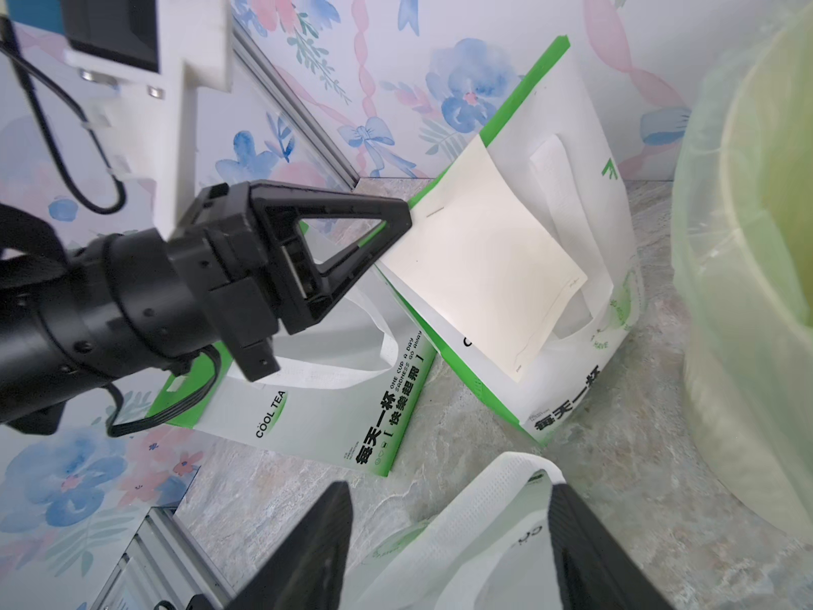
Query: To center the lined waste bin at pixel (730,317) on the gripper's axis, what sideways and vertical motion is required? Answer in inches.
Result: right by 4 in, up by 1 in
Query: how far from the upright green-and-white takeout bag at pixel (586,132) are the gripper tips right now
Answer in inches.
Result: roughly 9 in
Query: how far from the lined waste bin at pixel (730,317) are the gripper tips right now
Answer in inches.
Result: roughly 5 in
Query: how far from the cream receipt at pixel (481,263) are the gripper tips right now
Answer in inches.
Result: roughly 6 in
